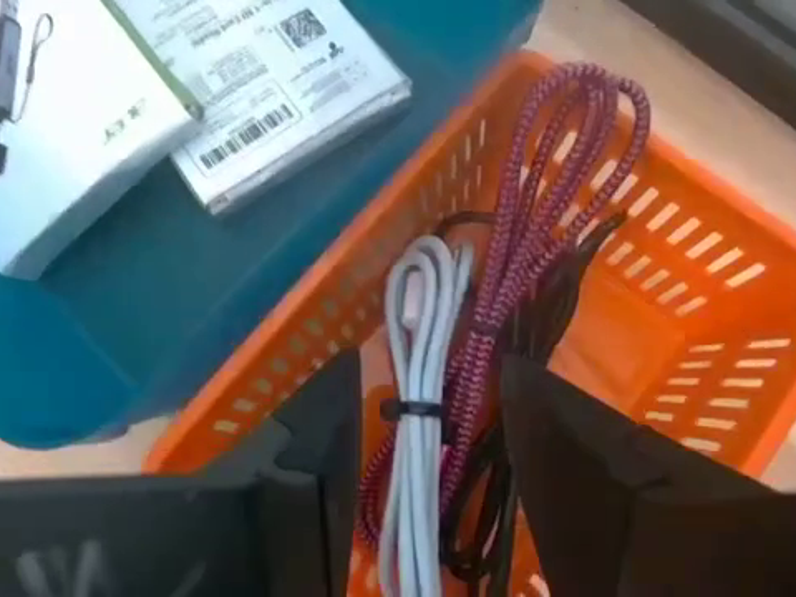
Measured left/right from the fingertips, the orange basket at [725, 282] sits 8.9 centimeters to the right.
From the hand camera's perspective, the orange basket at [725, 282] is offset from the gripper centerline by 0.3 centimeters up.
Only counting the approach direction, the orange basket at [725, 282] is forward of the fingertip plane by 5.6 centimeters.
